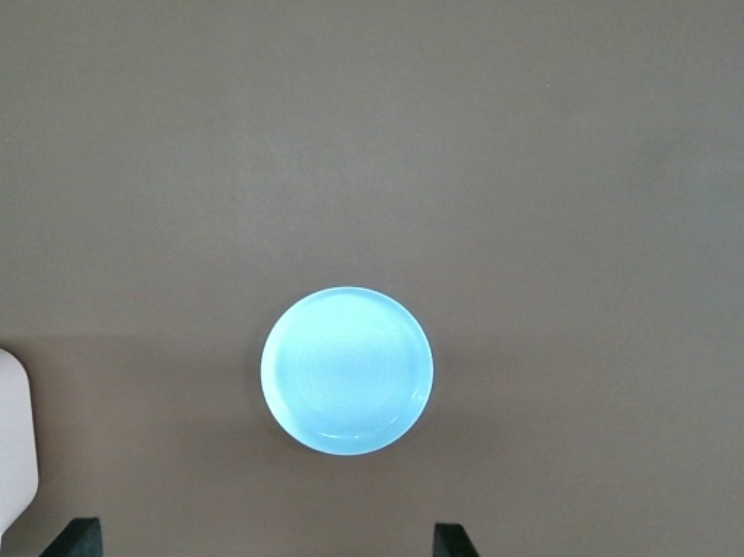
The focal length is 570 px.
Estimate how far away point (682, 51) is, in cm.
57.9
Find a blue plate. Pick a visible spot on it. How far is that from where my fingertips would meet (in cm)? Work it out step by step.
Where the fingertips would meet: pixel (273, 535), depth ≈ 16.4 cm
Blue plate: pixel (349, 369), depth ≈ 61.5 cm
Ahead = object depth − fingertip depth = 61.5 − 16.4 = 45.1 cm
Right of the fingertips ≈ 5.3 cm
Down from the fingertips ≈ -1.7 cm
Total distance = √(ahead² + right² + down²) = √(45.1² + 5.3² + (-1.7)²) = 45.4 cm
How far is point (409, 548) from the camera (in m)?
0.65
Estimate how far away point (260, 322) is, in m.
0.62
